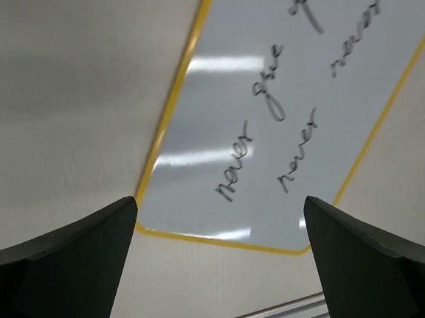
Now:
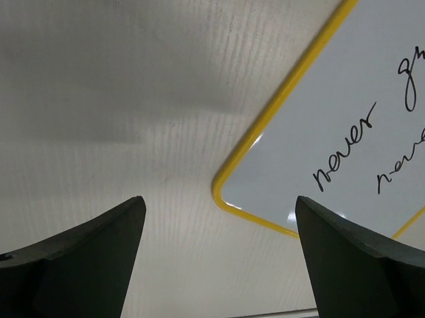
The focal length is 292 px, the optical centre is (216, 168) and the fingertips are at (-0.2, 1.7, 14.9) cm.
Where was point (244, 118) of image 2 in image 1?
[137, 154]
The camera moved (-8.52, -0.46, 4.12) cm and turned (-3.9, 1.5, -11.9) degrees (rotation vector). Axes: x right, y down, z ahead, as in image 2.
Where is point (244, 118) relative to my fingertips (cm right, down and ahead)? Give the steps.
Same point in image 1: (137, 154)
Lens distortion: small
Corrected for the turn = (137, 154) rotated by (3.9, -1.5, 11.9) degrees = (135, 117)
Parallax in x = 135 - 244 = -109 px
Pixels from centre = 135 - 216 = -81 px
Depth = (focal length * move right - pixels from centre * move ahead) / parallax = (292 * (-8.52) - (-81) * 4.12) / (-109) = (-2487.84 - (-333.72)) / (-109) = -2154.12 / (-109) = 19.8 cm
Right of the camera = (x - centre x) * depth / focal length = (244 - 216) * 19.8 / 292 = 1.9 cm
Down from the camera = (y - centre y) * depth / focal length = (118 - 168) * 19.8 / 292 = -3.4 cm
From the fingertips = (right, down, depth) - fingertips = (1.9, -3.4, 19.8) - (-0.2, 1.7, 14.9) = (2.1, -5.1, 4.9) cm
Between the fingers? no
